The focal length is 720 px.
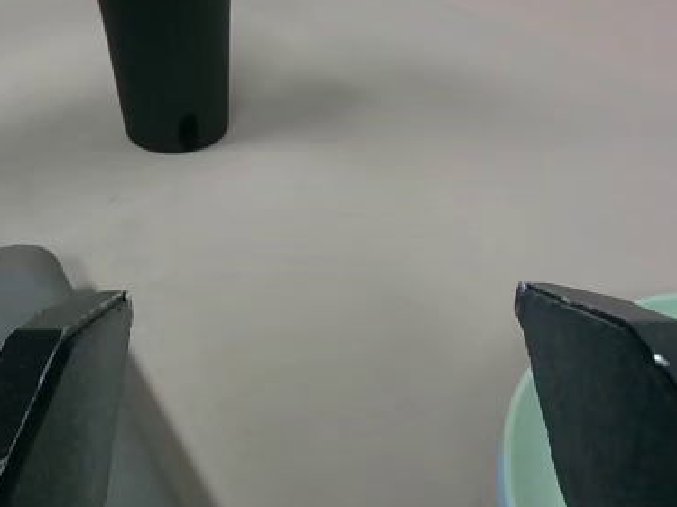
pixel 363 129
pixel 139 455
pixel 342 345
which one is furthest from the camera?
pixel 363 129

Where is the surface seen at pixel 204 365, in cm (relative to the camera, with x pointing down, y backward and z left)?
(4.0, -24.9, 4.7)

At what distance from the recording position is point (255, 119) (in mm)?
399

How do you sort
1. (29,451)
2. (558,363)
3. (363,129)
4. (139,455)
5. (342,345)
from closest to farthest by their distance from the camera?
(29,451) → (558,363) → (139,455) → (342,345) → (363,129)

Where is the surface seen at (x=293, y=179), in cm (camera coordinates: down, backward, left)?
(-3.6, -35.1, 2.3)

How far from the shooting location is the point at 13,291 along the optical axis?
23.4 cm

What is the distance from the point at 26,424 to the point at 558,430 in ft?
0.214

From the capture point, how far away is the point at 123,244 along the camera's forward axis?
0.995 feet

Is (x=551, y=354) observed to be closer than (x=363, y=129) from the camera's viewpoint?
Yes

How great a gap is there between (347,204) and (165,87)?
0.349ft

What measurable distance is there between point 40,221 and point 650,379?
0.294m

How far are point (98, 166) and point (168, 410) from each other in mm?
171

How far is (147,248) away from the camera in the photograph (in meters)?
0.301

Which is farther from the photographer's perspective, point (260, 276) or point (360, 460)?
point (260, 276)

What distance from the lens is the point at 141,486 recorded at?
18.2 centimetres

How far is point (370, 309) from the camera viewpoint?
0.277 metres

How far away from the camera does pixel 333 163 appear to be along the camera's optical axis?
1.201ft

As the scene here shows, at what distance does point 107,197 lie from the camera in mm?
333

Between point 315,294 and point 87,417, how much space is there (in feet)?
0.669

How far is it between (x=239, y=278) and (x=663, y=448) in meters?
0.225

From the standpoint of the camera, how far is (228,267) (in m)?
0.293

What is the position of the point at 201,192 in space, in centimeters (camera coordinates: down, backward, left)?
(-3.0, -33.7, 6.6)

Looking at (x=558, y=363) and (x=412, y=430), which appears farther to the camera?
(x=412, y=430)
